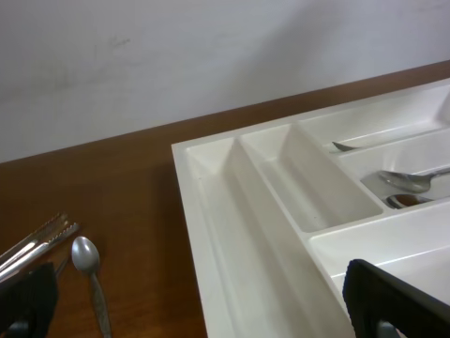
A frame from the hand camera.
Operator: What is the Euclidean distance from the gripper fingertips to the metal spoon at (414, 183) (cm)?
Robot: 35.2
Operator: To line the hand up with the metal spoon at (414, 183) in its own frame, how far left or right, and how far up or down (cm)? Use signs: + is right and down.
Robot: 24.5, 9.5
